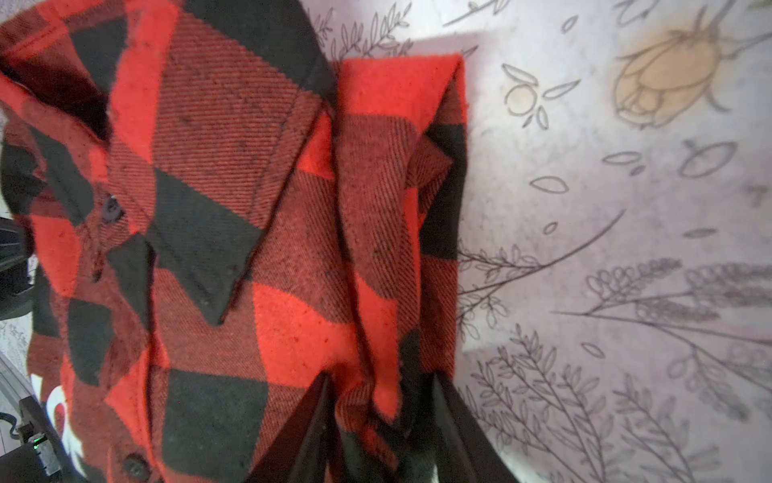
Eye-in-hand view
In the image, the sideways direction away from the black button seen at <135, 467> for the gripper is right.
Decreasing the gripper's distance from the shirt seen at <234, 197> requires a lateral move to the left.
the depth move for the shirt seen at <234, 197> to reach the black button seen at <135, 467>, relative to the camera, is farther
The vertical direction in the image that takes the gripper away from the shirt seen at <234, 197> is down.
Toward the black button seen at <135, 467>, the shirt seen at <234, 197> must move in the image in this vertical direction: down.
